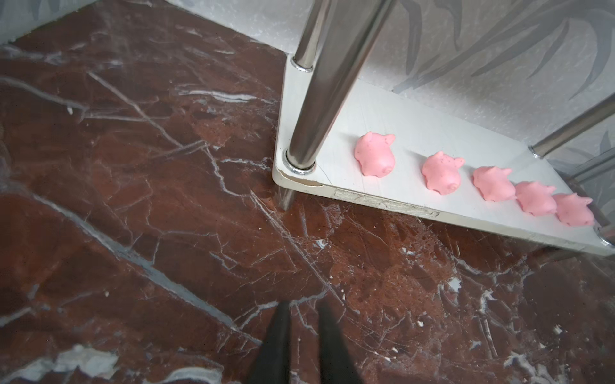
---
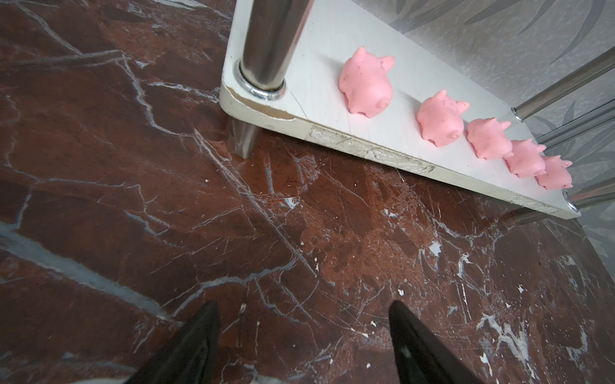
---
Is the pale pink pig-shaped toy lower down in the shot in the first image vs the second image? yes
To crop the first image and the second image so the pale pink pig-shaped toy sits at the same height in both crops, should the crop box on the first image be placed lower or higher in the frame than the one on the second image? lower
